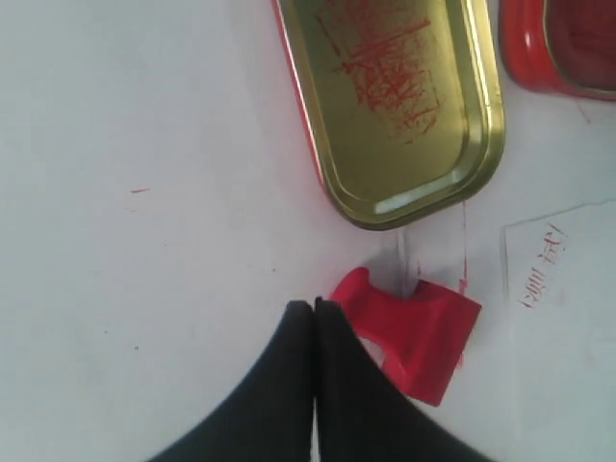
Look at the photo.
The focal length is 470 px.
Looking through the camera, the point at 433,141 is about 19 cm away.
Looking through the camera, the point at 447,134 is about 19 cm away.
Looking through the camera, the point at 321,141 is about 17 cm away.
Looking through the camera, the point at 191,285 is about 15 cm away.
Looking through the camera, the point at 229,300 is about 16 cm away.
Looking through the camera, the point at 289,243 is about 17 cm away.
